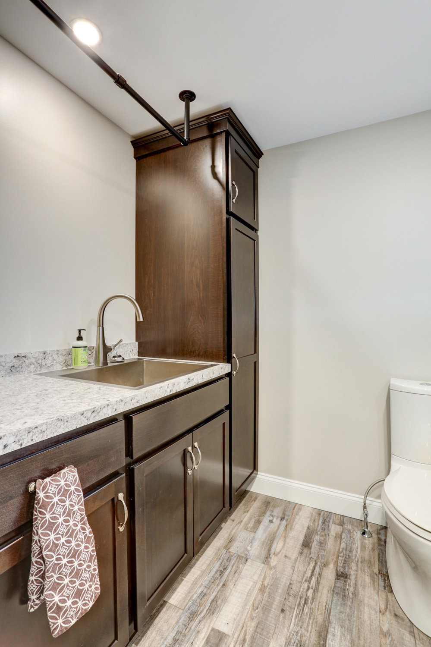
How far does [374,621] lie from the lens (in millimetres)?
1245

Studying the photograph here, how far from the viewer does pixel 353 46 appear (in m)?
1.33

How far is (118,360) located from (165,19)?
1472 millimetres

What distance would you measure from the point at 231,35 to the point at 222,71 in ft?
0.58

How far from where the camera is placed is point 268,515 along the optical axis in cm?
192

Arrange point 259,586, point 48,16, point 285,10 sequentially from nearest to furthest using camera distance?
point 48,16, point 285,10, point 259,586

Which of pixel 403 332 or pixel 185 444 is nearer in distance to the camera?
pixel 185 444

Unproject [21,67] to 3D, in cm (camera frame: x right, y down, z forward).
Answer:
(-81, -107, 136)

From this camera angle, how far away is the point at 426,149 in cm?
174

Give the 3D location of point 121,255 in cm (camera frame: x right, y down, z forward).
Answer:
(-56, -40, 192)

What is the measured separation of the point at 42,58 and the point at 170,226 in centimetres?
89

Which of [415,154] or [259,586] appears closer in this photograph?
[259,586]

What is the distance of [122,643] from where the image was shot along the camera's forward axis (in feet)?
3.34

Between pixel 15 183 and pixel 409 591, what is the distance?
2.29 meters

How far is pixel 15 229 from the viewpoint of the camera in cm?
135

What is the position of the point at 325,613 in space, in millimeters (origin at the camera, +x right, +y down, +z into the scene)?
(434, 1145, 1278)

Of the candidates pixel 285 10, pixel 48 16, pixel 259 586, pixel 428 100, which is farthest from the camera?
pixel 428 100

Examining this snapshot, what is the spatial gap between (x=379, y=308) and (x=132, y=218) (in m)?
1.57

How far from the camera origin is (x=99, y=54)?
139 cm

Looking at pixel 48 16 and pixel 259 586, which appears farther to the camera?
pixel 259 586

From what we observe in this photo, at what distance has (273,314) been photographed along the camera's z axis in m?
2.13

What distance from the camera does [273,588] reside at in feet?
4.58

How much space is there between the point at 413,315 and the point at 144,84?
1800 millimetres
